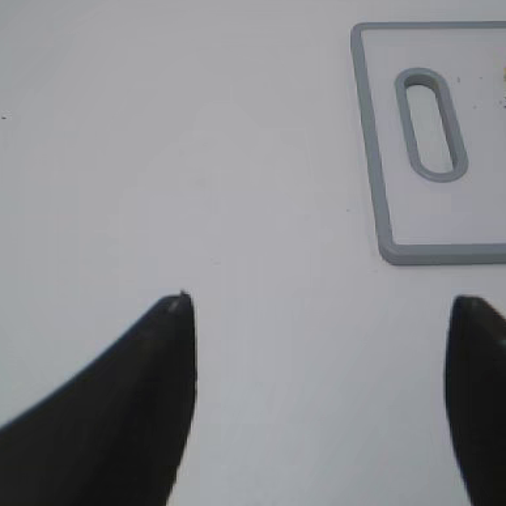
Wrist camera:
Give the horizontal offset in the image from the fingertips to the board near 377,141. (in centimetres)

Right: 4.4 centimetres

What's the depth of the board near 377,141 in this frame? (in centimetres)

Approx. 44.4 centimetres

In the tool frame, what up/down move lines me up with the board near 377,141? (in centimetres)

Down: 6.2 centimetres

